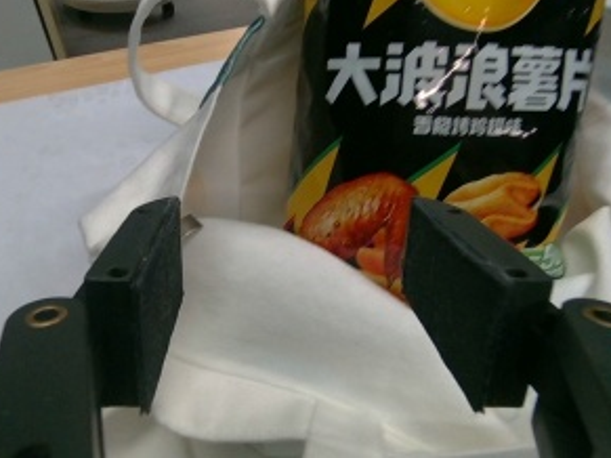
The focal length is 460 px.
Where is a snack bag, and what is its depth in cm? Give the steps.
Location: (450, 36)
Edges: (301, 107), (573, 130)
Size in the image = sqrt((573 - 301)^2 + (130 - 107)^2) = 273 px
True size ≈ 10.3 cm
Distance from the camera = focal length * true size / size in the image = 460 * 10.3 / 273 = 17.4 cm
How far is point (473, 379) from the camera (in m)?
0.077
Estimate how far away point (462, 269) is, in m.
0.080
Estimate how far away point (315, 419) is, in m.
0.157
